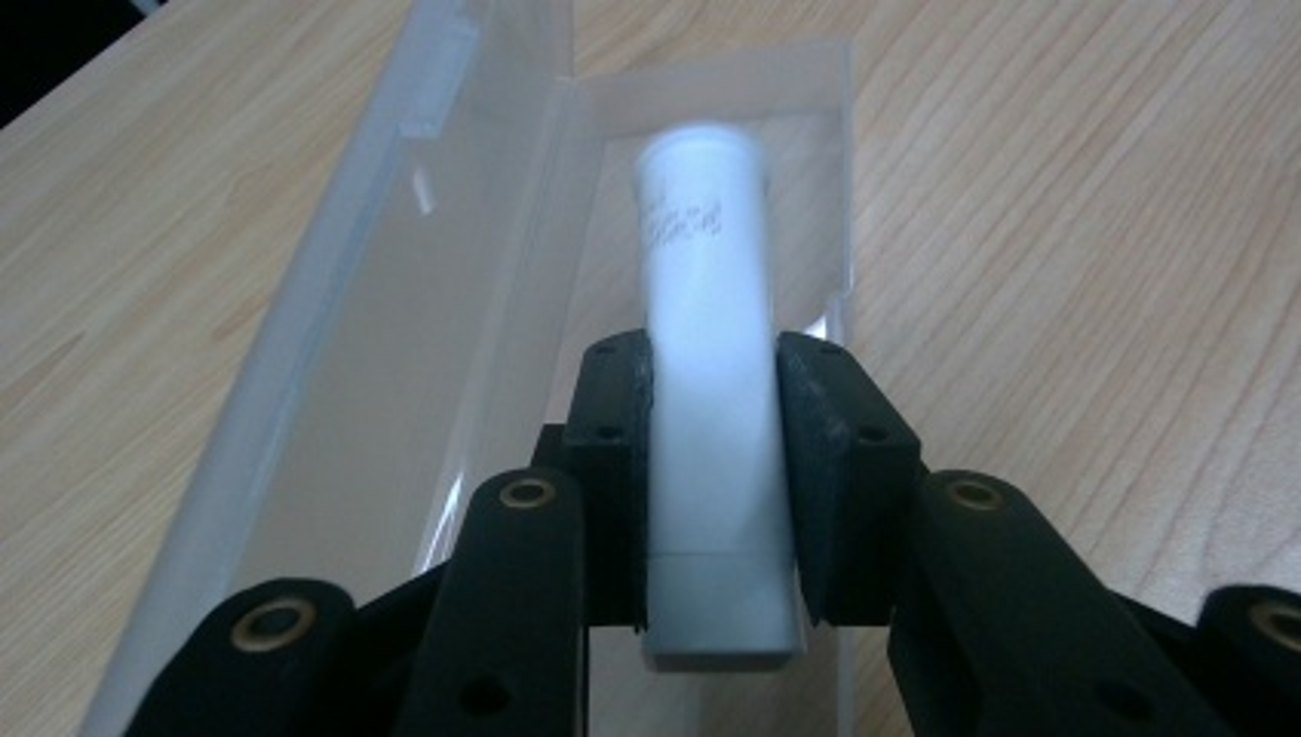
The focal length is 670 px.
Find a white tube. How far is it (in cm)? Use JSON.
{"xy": [707, 382], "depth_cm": 9.5}
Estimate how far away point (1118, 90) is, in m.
0.152
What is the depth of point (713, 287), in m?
0.101
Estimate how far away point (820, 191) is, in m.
0.163
